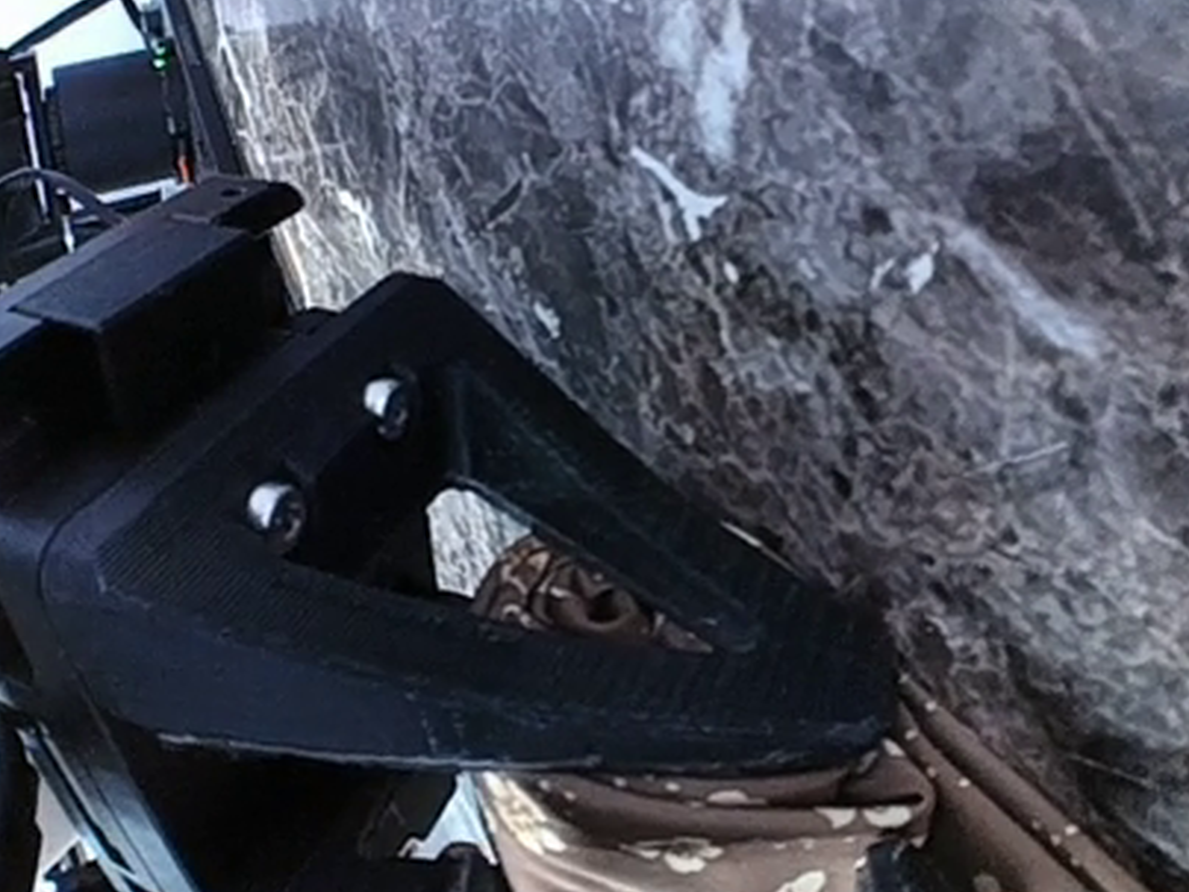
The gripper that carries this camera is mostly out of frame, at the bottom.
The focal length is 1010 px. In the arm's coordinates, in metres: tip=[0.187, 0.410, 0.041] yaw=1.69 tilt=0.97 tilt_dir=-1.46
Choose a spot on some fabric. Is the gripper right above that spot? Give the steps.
Fabric: pixel (678, 884)
Where the gripper would land: (677, 890)
Gap right in the image ≈ -0.001 m
Gap up in the image ≈ 0.000 m
Image right, in the arm's axes = (cos(yaw), sin(yaw)) = (cos(1.69), sin(1.69)) = (-0.119, 0.993)
Image up, in the arm's axes = (-sin(yaw), cos(yaw)) = (-0.993, -0.119)
Move = gap right × image right + gap up × image up = -0.001 × (-0.119, 0.993) + 0.000 × (-0.993, -0.119) = (0.000, -0.001) m
Goal = tip + move = (0.187, 0.410) + (0.000, -0.001) = (0.187, 0.409) m
Distance to move = √(0.000² + (-0.001)²) = 0.001 m
Lined up (within 0.02 m)? 0.001 < 0.02, so yes
